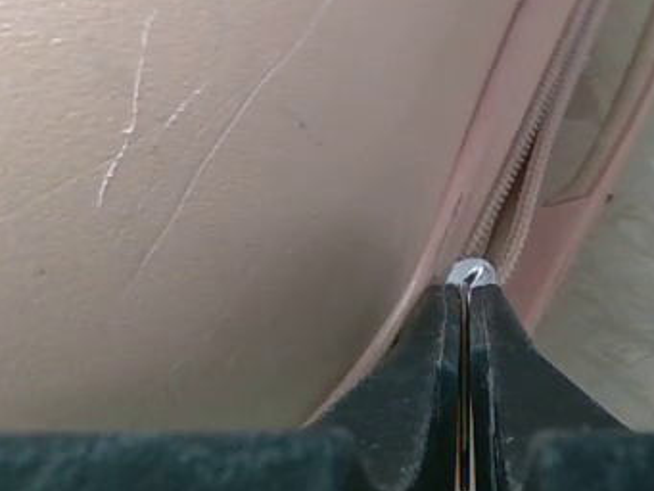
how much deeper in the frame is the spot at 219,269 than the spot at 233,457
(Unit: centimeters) Around 13.0 centimeters
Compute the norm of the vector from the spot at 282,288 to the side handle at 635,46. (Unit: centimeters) Around 20.4 centimeters
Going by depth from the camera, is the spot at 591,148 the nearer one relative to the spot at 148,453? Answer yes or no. No
